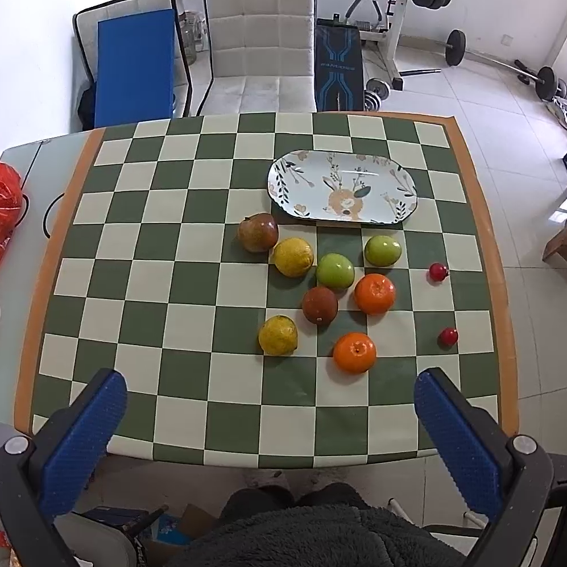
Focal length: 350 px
If a lid made to fit the patterned oval plate seen at <321, 185> were put over the green apple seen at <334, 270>, would it be too small?
no
Placing ten identical items end to end, which would make the longer row: ten of the patterned oval plate seen at <321, 185> or the green apple?
the patterned oval plate
